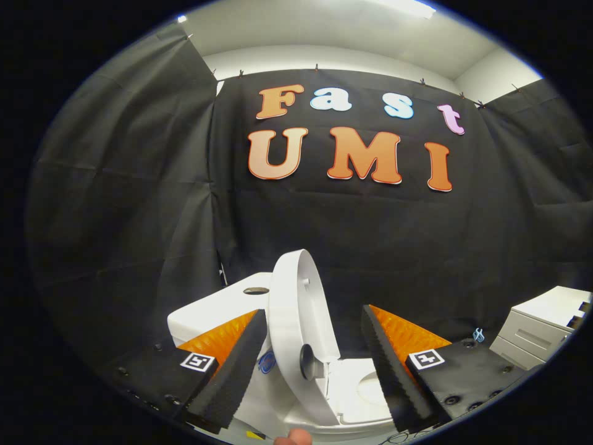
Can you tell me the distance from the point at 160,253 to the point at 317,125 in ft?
3.571

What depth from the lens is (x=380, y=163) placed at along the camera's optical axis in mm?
924

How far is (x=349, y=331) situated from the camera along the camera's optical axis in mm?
914

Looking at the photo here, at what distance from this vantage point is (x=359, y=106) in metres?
0.985

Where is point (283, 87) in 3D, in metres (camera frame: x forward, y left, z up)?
(1.105, 0.117, 1.078)

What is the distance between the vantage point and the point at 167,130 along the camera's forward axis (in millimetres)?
845

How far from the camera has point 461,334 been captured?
29.24 inches

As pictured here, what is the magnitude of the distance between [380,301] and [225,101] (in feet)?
5.914

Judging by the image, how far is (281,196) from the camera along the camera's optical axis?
1.016 meters

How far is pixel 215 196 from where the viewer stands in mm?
1091

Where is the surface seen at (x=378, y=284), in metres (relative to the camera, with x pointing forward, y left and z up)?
(0.900, -0.402, -0.353)

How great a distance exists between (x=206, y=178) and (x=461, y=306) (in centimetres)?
174.4

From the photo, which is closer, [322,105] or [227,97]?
[322,105]

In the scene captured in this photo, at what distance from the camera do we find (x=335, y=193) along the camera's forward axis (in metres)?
0.958

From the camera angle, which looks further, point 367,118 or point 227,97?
point 227,97

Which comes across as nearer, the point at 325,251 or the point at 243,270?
the point at 325,251

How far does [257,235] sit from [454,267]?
3.594 ft
